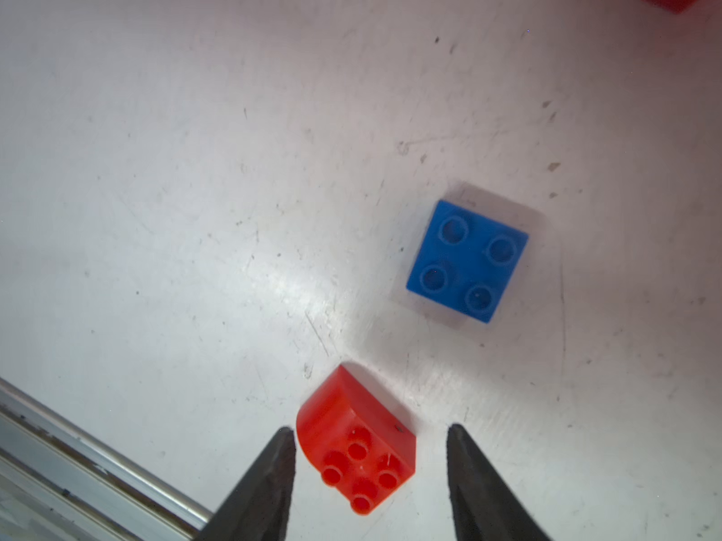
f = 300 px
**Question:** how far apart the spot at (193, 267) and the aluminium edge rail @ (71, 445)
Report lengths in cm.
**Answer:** 13.7 cm

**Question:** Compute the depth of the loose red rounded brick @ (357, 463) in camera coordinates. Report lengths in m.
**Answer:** 0.127 m

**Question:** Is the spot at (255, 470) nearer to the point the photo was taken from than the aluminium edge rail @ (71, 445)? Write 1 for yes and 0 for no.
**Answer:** 1

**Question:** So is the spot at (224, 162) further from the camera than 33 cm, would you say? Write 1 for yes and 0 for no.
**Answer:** 0

